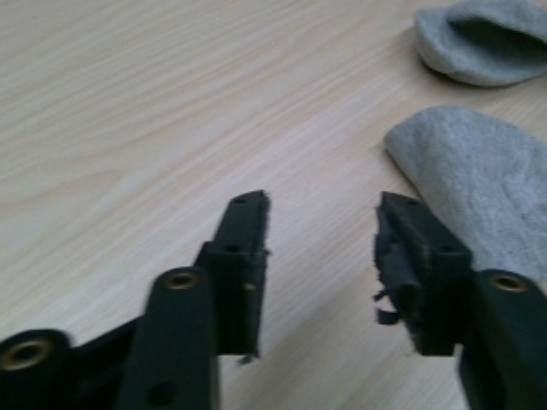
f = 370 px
Operator: Estimate depth: the spot at (x=257, y=368).
Robot: ~126 mm.
Operator: In the actual world, the spot at (x=452, y=65) is how far from the spot at (x=344, y=234)?
Robot: ~117 mm.
Operator: Which object lies further away from the lens, the spot at (x=214, y=173) or the spot at (x=445, y=144)?
Robot: The spot at (x=214, y=173).
Operator: Which is the far one, the spot at (x=452, y=65) or the spot at (x=344, y=234)?
Robot: The spot at (x=452, y=65).
Operator: distance from camera to the spot at (x=144, y=154)?
Robot: ~179 mm.
